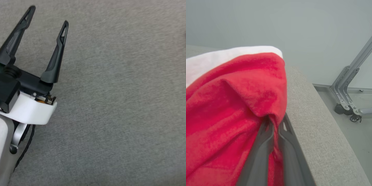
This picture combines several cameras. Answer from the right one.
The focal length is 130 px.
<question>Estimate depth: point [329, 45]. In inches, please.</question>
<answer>~26.4 inches</answer>
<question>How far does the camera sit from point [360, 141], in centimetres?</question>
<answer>~67.3 centimetres</answer>
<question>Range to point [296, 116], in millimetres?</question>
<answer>~192 millimetres</answer>
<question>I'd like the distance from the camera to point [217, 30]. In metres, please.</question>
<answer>~0.517 metres</answer>
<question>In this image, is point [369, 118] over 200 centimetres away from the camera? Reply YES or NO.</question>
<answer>NO</answer>
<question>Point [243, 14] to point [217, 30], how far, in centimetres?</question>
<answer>~12.0 centimetres</answer>
